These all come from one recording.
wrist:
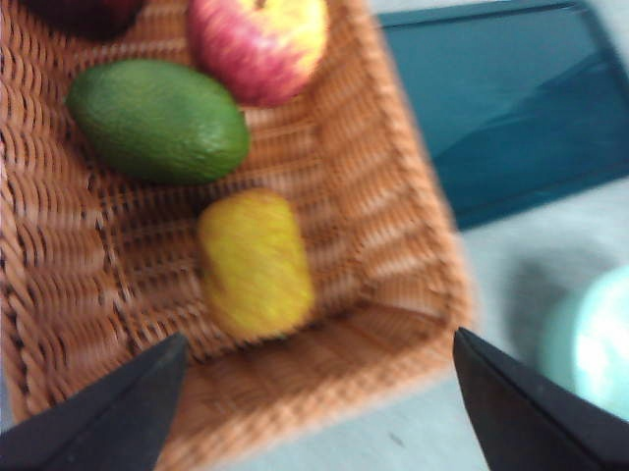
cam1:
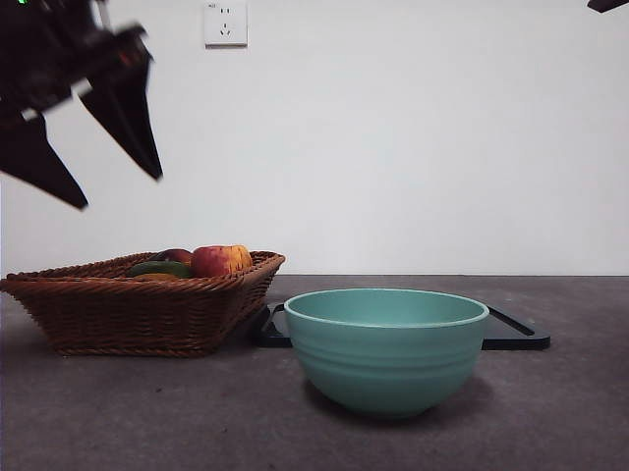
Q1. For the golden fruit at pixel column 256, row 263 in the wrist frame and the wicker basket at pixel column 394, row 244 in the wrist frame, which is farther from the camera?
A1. The wicker basket

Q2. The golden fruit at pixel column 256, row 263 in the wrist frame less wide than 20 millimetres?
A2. No

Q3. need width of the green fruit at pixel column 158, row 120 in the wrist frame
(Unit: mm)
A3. 56 millimetres

